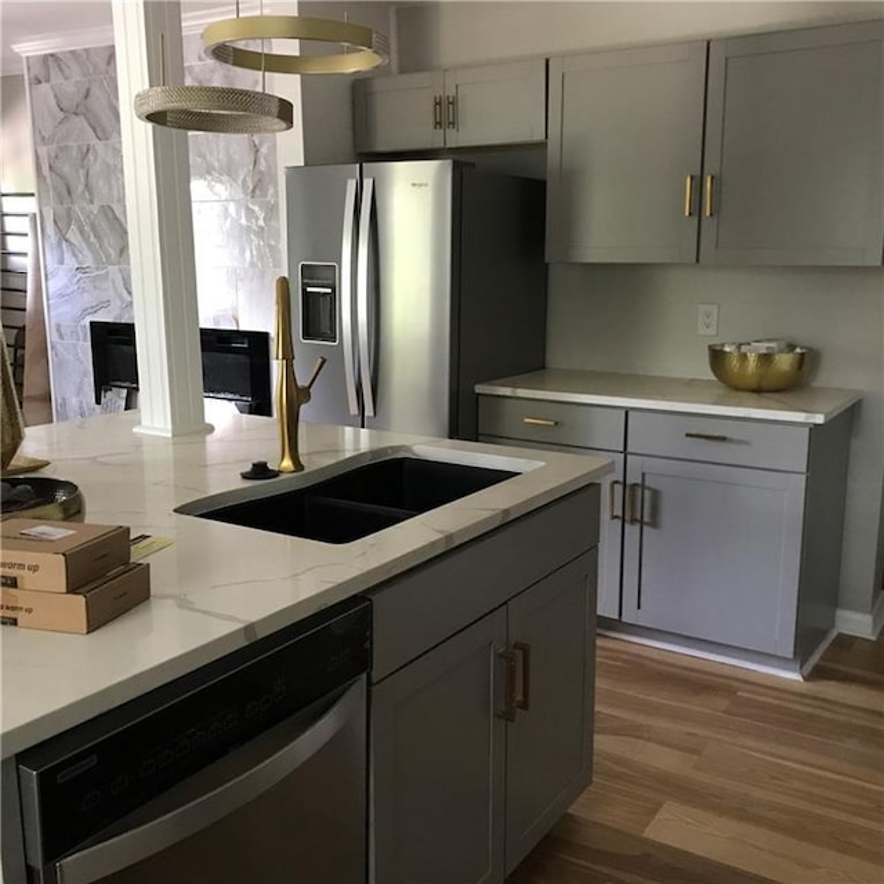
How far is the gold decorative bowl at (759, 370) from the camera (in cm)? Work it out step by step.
Endpoints: (709, 367), (809, 363)
Real size ≈ 34.4 cm
Apparent size = sqrt((809 - 709)^2 + (367 - 363)^2) = 100 px
Focal length ≈ 970 px
Distance from the camera = focal length * real size / apparent size = 970 * 34.4 / 100 = 333.7 cm
